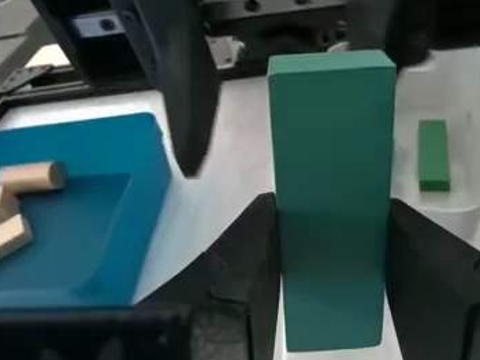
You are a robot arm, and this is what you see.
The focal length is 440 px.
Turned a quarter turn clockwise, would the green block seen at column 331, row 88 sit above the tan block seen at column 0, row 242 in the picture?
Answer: No.
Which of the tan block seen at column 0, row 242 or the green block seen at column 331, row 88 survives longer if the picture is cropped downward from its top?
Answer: The tan block.
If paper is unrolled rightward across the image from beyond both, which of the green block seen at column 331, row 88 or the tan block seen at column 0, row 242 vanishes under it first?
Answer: The tan block.
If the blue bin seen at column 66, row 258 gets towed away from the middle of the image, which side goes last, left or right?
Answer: Right.
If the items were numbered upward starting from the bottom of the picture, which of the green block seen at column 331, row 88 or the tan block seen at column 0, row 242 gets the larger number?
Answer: The green block.
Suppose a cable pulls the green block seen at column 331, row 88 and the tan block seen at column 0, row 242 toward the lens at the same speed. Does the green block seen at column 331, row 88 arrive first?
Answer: Yes.
